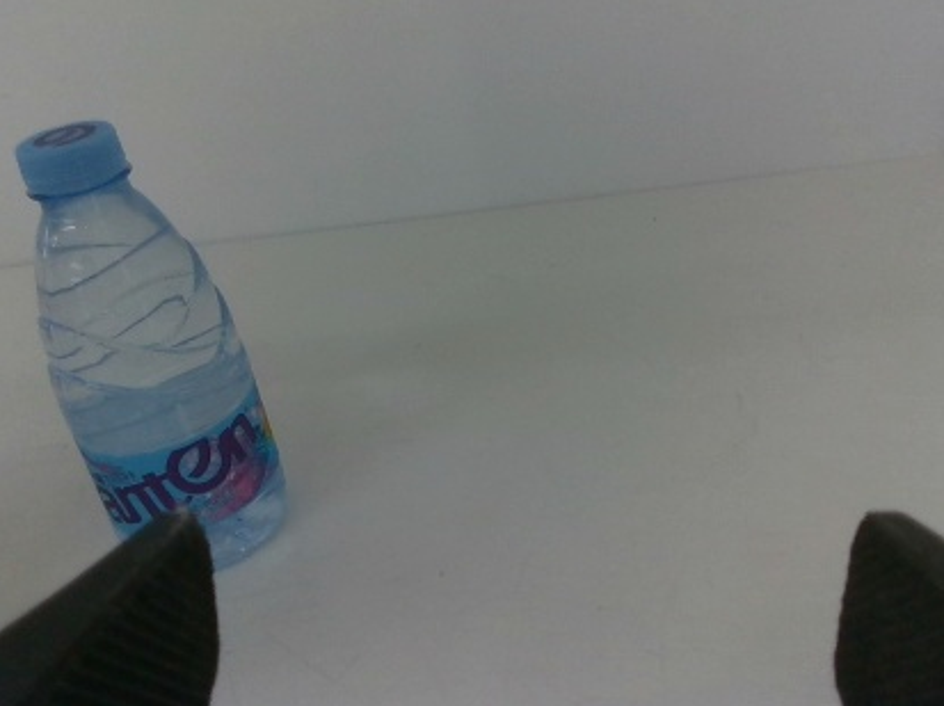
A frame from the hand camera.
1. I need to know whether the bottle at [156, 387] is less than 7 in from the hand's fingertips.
no
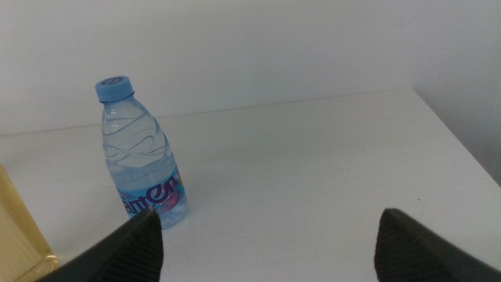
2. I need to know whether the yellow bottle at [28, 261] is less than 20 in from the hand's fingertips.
yes
